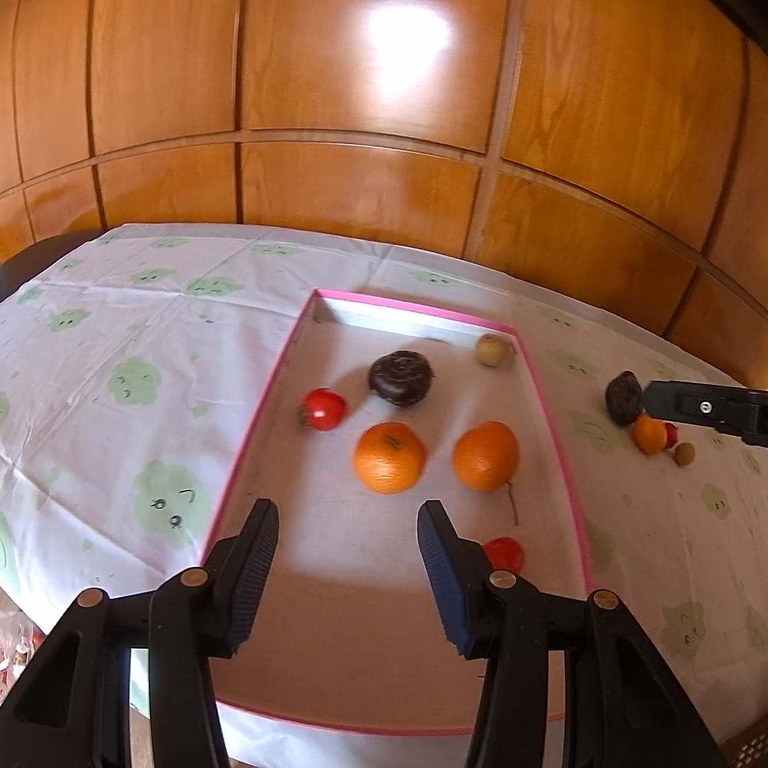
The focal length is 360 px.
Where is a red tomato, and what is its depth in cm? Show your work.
Position in the image: (321, 409)
Edge pixels: (302, 402), (343, 416)
Apparent size = sqrt((343 - 302)^2 + (416 - 402)^2) = 43 px
True size ≈ 2.6 cm
Depth = focal length * true size / apparent size = 360 * 2.6 / 43 = 21.8 cm
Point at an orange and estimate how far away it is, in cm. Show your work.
Position in the image: (390, 452)
Edge pixels: (363, 433), (414, 483)
Apparent size = sqrt((414 - 363)^2 + (483 - 433)^2) = 71 px
True size ≈ 3.8 cm
Depth = focal length * true size / apparent size = 360 * 3.8 / 71 = 19.3 cm
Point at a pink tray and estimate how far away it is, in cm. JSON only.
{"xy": [347, 646], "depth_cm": 14.1}
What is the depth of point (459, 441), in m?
0.198
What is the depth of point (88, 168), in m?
0.497
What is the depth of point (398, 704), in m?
0.122
